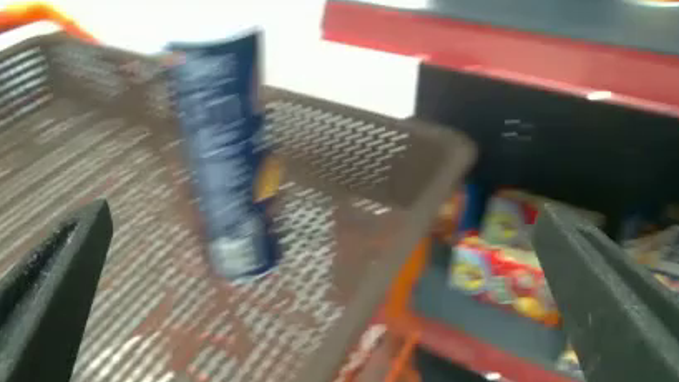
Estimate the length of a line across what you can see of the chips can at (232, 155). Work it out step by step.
True size ≈ 5.3 cm
Edges: (187, 159), (265, 153)
Size in the image = √((265 - 187)² + (159 - 153)²) = 78 px
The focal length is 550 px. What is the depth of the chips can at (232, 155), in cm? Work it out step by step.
Depth = focal length · true size / size in the image = 550 · 5.3 / 78 = 37.4 cm
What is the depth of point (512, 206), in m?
0.77
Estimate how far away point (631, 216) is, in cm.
70.7
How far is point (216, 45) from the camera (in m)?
0.31
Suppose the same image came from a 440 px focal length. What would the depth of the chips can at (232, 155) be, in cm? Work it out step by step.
Depth = focal length · true size / size in the image = 440 · 5.3 / 78 = 29.9 cm
